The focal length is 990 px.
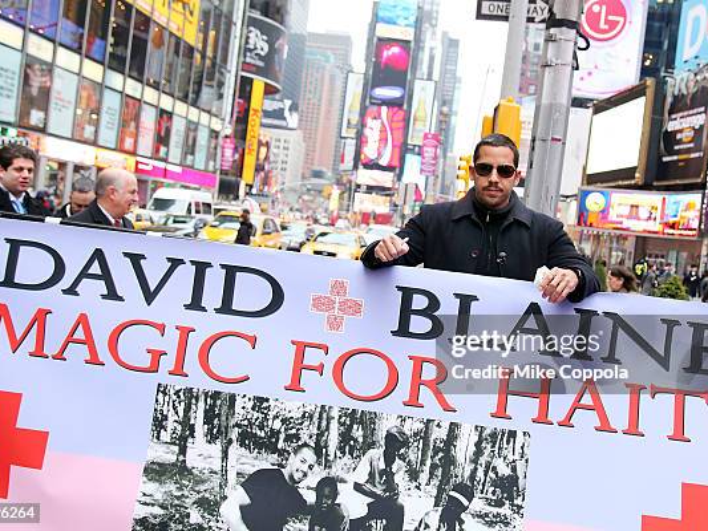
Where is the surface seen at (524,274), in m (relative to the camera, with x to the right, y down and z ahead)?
(0.69, 0.03, 3.99)

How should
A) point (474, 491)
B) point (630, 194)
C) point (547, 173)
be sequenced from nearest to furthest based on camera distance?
point (474, 491)
point (547, 173)
point (630, 194)

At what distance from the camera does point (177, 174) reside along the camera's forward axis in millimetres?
56903

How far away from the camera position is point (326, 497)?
3.46 metres

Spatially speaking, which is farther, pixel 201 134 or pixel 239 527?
pixel 201 134

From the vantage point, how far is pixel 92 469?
142 inches

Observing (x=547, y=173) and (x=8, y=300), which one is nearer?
(x=8, y=300)

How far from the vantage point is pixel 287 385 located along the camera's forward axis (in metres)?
3.61

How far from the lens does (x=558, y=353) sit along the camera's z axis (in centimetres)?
362

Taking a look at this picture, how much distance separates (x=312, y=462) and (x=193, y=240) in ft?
3.18

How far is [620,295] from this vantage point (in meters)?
3.67

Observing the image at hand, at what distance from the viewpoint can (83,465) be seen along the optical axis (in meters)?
3.61

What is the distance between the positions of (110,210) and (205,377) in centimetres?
235

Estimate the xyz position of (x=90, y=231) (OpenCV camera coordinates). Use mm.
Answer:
(-1013, -130, 3829)

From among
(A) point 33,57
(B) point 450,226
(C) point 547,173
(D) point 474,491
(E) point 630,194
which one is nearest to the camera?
(D) point 474,491

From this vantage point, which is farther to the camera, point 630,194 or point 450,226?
point 630,194

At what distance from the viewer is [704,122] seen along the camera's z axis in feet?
169

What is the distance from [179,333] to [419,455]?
99 centimetres

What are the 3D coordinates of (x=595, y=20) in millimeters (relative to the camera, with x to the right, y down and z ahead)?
(12916, -13093, 52858)

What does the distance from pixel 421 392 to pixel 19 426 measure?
4.89 ft

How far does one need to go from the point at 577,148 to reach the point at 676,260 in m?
23.9

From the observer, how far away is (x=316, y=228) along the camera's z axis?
41359 millimetres

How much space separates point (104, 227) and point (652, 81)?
5879cm
